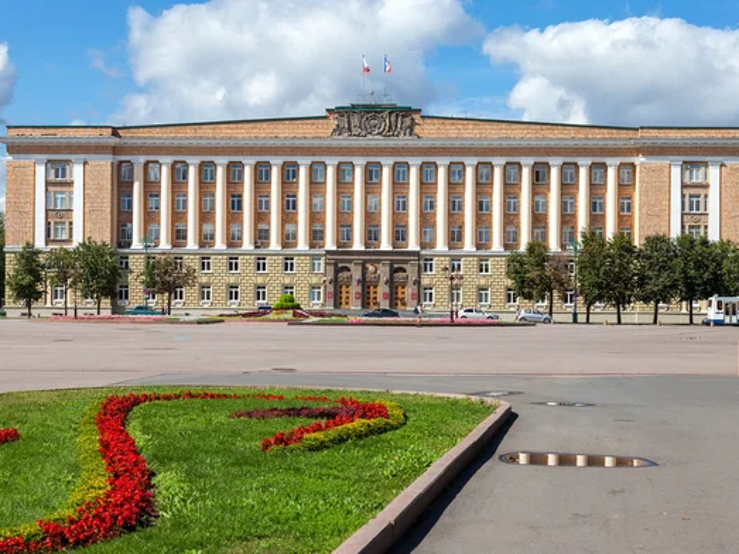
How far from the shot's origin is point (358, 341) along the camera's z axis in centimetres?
4122

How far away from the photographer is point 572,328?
210 feet

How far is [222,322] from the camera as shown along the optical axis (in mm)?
68075

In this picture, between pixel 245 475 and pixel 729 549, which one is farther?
pixel 245 475

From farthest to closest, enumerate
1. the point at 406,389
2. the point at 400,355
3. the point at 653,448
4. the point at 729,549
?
the point at 400,355
the point at 406,389
the point at 653,448
the point at 729,549

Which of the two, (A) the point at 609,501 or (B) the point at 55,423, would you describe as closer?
(A) the point at 609,501

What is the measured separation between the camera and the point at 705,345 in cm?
4053

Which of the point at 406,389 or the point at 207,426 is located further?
the point at 406,389

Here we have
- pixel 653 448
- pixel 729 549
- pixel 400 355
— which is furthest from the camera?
pixel 400 355

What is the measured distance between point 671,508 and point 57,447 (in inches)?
259

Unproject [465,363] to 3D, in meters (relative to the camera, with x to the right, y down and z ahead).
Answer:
(2.89, 2.62, 27.21)

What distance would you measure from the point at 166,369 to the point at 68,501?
56.3ft

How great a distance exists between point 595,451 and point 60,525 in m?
7.21

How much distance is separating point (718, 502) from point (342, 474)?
11.8ft

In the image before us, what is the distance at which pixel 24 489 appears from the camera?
7.93 metres

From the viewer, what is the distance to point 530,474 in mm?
9992

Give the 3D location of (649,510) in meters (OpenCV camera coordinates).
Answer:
(2.55, 2.13, 8.26)

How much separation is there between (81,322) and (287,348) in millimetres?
36342

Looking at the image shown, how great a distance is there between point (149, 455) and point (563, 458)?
16.2ft

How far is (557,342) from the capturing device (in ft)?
138

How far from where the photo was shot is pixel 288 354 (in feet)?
103

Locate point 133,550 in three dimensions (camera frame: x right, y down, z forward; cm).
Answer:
(-161, 187, 613)

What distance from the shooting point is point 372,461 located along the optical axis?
952 cm
